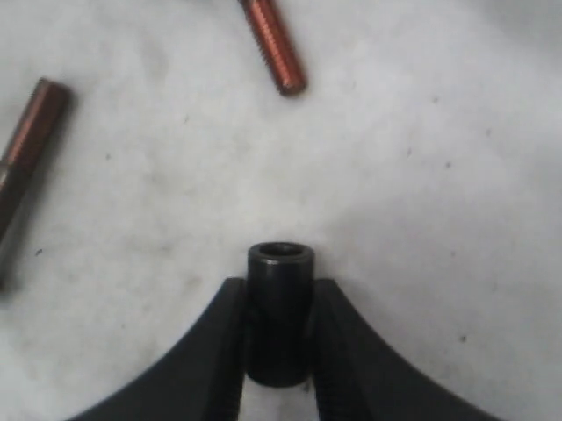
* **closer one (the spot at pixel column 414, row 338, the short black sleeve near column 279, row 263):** The short black sleeve near column 279, row 263
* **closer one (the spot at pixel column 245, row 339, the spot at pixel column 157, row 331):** The spot at pixel column 245, row 339
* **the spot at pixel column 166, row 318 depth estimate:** 13.3 centimetres
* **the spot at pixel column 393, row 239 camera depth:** 12.6 centimetres
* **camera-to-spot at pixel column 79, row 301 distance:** 13.4 centimetres
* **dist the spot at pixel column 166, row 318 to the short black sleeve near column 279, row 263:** 4.9 centimetres
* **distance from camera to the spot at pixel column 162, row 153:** 13.0 centimetres
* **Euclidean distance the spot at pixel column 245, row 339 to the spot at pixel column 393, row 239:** 5.1 centimetres
